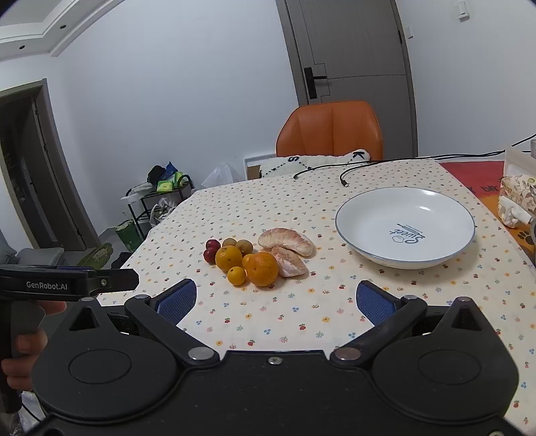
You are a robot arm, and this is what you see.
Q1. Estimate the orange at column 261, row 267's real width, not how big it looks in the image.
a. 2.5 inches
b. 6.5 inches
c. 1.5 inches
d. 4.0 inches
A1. c.

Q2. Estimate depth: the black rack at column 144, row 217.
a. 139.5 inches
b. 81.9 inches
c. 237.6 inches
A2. b.

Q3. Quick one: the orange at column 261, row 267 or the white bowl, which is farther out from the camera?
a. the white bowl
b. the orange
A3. a.

